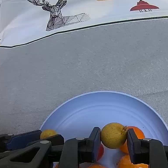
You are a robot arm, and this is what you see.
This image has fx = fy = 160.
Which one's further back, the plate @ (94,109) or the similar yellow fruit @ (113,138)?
plate
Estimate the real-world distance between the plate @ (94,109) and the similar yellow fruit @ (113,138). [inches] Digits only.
5.0
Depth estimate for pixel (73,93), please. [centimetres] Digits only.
29.1
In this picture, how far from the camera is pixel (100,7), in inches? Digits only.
16.8
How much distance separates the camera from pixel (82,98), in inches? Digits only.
9.9
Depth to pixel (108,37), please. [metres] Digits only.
0.350
